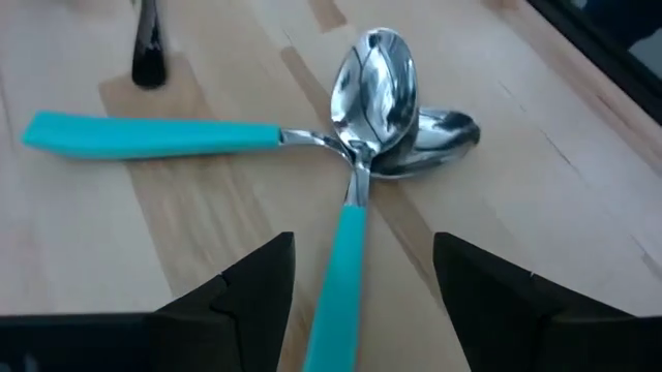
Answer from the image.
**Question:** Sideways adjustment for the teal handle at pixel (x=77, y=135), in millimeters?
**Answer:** 121 millimeters to the left

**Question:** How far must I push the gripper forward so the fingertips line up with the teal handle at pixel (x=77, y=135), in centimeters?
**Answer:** approx. 4.5 centimeters

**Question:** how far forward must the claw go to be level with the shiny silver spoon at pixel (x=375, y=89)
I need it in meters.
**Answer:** approx. 0.049 meters

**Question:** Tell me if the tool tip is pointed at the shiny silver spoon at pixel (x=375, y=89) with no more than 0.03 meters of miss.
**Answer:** no

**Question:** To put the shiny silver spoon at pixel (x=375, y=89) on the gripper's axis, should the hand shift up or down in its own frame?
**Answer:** up

